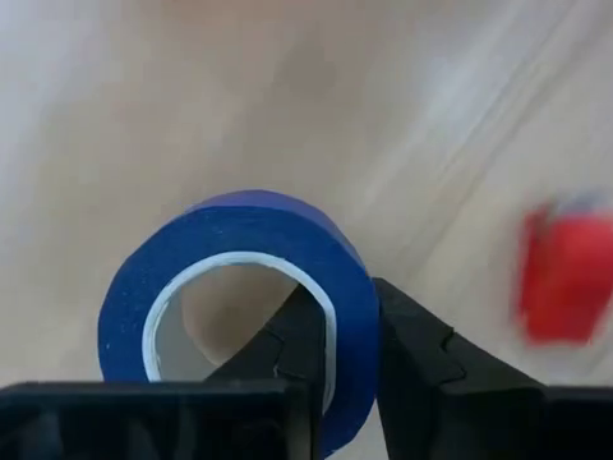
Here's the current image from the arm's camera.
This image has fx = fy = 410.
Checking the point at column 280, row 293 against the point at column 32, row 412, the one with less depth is the point at column 32, row 412.
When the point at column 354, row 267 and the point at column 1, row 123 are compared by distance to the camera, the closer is the point at column 354, row 267.
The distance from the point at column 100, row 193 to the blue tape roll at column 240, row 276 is 4.6 centimeters.
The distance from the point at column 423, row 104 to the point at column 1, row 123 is 11.7 centimeters.
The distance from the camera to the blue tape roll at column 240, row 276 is 12.1 centimeters.
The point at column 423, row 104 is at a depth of 11.8 centimeters.
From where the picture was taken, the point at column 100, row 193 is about 11.6 centimeters away.
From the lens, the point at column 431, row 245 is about 12.3 centimeters away.
